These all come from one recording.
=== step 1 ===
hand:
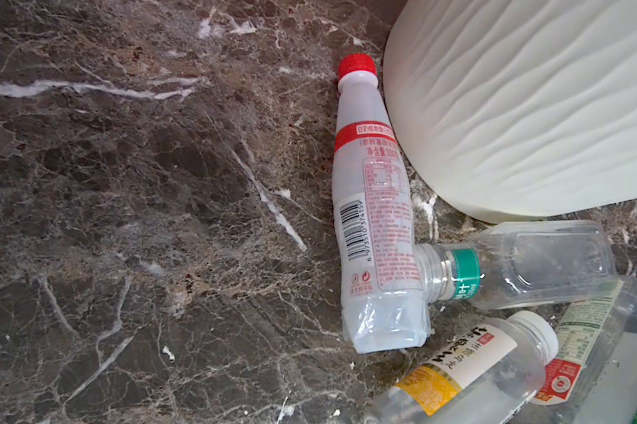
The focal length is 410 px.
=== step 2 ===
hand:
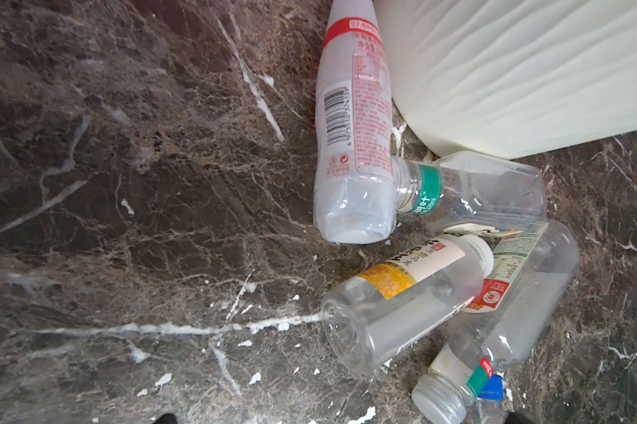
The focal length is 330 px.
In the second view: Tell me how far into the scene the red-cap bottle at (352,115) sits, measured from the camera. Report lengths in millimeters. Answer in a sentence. The estimated depth of the red-cap bottle at (352,115) from the camera is 206 mm.
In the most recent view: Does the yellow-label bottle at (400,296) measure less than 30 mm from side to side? No
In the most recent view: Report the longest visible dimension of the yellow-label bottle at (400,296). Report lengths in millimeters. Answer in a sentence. Based on the photo, the length of the yellow-label bottle at (400,296) is estimated at 149 mm.
